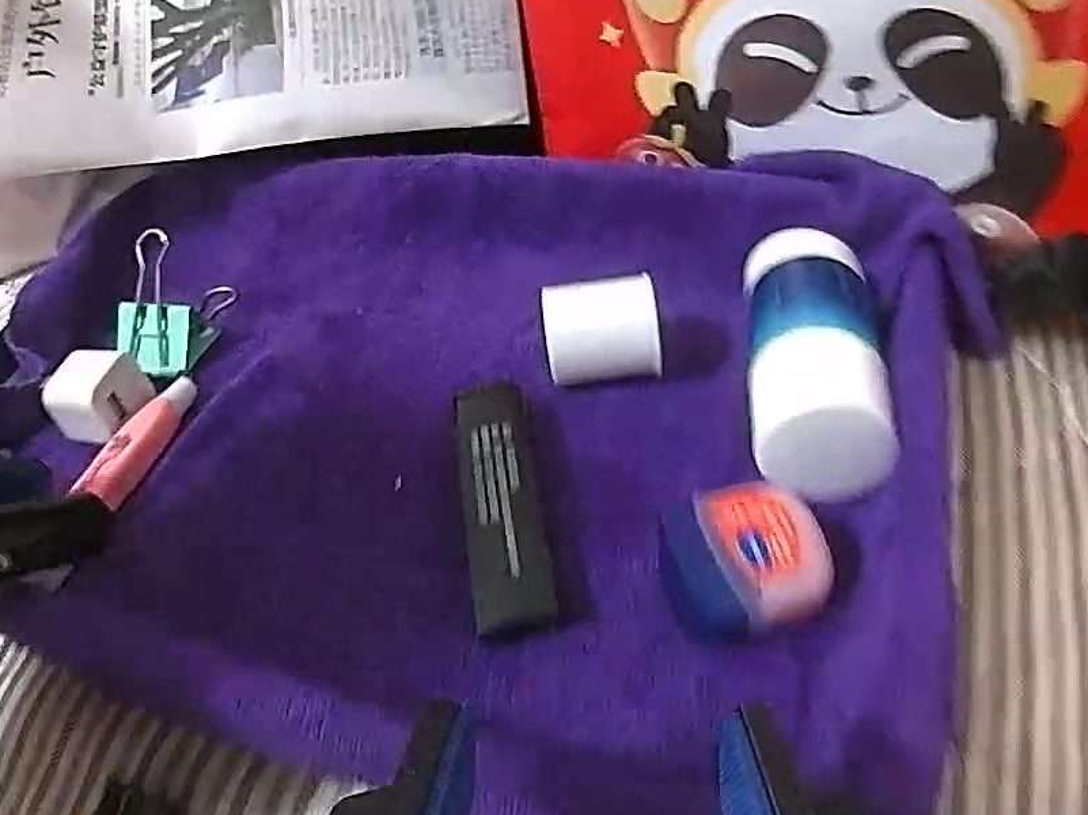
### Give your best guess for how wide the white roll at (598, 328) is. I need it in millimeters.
It's about 32 millimeters across.

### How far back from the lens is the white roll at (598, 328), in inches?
Looks like 9.0 inches.

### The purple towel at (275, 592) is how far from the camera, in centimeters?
Looks like 21.0 centimeters.

